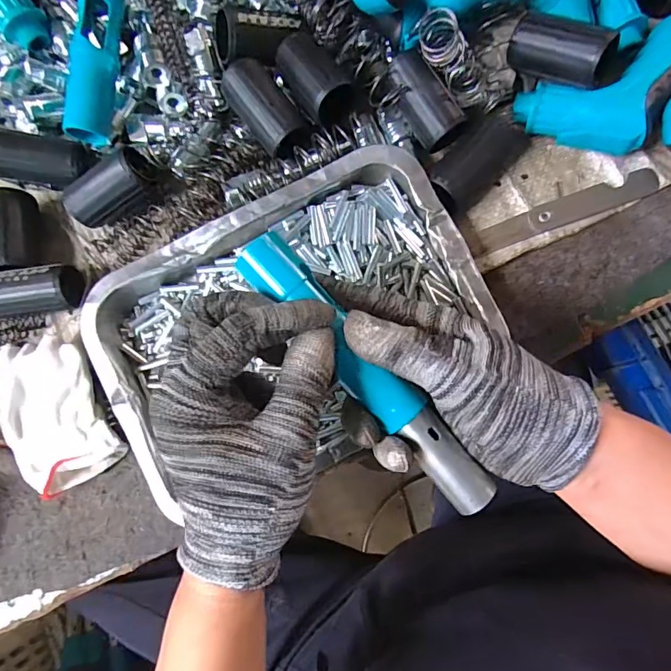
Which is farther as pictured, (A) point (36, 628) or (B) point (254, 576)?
(A) point (36, 628)

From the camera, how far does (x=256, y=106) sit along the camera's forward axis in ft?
1.060

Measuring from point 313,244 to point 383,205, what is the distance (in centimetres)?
5.7

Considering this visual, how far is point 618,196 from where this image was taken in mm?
332

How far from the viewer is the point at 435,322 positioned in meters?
0.230

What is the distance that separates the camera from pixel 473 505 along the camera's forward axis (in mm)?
231

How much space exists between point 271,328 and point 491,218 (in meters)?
0.218

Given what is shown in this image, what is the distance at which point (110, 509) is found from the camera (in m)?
0.333

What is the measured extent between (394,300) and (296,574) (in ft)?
1.219

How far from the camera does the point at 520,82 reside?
35.2 centimetres

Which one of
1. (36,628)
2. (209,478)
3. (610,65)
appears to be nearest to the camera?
(209,478)

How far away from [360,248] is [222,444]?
0.595ft

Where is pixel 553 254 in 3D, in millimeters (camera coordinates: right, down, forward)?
(158, -58, 331)

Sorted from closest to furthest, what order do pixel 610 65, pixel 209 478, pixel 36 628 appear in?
pixel 209 478, pixel 610 65, pixel 36 628

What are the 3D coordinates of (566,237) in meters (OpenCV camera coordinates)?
(0.168, -0.070, 0.331)

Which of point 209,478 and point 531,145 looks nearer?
point 209,478

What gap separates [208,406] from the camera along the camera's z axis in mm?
197

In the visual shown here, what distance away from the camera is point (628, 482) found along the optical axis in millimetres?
218

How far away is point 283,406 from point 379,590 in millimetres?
282

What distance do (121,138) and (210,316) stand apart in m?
0.248

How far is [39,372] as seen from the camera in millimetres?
329

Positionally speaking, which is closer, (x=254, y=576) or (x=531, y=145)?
(x=254, y=576)

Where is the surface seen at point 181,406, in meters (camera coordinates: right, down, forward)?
(-0.065, 0.030, 0.195)
